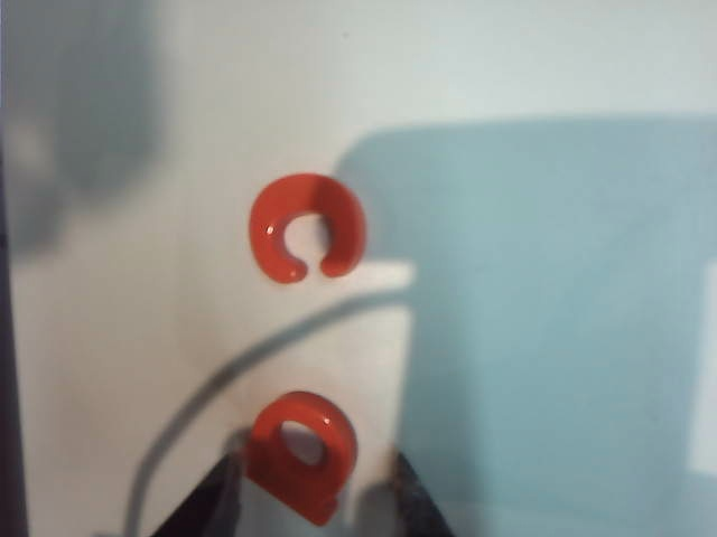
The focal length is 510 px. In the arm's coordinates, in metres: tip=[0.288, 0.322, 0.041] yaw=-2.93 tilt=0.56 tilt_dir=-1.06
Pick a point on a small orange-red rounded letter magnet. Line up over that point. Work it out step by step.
Small orange-red rounded letter magnet: at (309, 487)
Going straight down, the gripper lands at: (325, 453)
Error right in the image: about -0.004 m
Error up in the image: about -0.007 m
Image right, in the arm's axes = (cos(yaw), sin(yaw)) = (cos(-2.93), sin(-2.93)) = (-0.978, -0.210)
Image up, in the arm's axes = (-sin(yaw), cos(yaw)) = (0.210, -0.978)
Move = error right * image right + error up * image up = -0.004 * (-0.978, -0.210) + (-0.007) * (0.210, -0.978) = (0.002, 0.008) m
Target = tip + move = (0.288, 0.322) + (0.002, 0.008) = (0.290, 0.330) m
Distance to move = sqrt(0.002^2 + 0.008^2) = 0.008 m
Lined up to begin with (within 0.02 m)? 0.008 < 0.02, so yes
